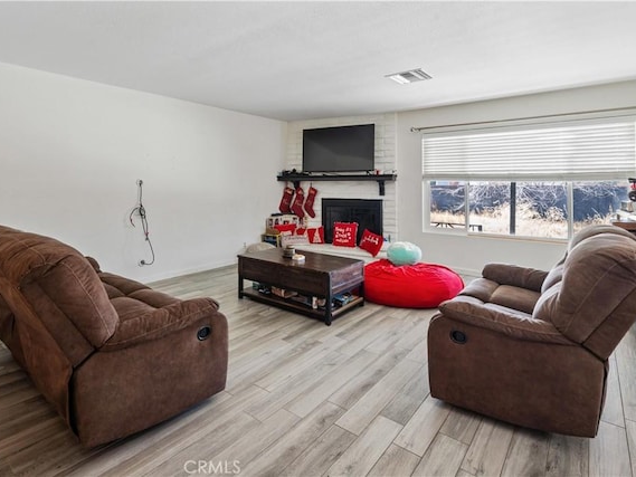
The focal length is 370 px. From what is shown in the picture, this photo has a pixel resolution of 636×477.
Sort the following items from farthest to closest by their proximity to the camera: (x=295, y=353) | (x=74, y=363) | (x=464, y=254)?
(x=464, y=254)
(x=295, y=353)
(x=74, y=363)

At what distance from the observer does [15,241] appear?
1.52 metres

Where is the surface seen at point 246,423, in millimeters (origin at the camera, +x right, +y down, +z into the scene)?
(-372, 960, 1881)

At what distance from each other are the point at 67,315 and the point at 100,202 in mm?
3171

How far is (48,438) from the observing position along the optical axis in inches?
68.3

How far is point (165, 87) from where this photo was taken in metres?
4.23

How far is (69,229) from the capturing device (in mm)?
3908

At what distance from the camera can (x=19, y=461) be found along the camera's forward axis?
1.58 metres

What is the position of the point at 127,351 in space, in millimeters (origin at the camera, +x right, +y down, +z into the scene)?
(-871, 516, 1642)

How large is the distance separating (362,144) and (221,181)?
2.28 metres

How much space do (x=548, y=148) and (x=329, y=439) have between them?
174 inches

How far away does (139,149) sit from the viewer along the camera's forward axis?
446 cm

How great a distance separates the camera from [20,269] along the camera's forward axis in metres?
1.32

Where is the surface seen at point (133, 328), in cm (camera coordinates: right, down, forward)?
(-85, 42, 165)

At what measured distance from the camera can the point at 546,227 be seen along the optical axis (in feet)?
15.4

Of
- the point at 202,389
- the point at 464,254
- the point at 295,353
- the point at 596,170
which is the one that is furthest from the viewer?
the point at 464,254

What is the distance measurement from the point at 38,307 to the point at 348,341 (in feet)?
6.86

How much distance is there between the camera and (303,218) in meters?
6.51

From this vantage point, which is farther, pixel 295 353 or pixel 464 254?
pixel 464 254

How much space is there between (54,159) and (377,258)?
13.6ft

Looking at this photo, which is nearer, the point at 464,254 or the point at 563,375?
the point at 563,375

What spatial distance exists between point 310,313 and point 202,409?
151 cm

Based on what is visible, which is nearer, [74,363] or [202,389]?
[74,363]
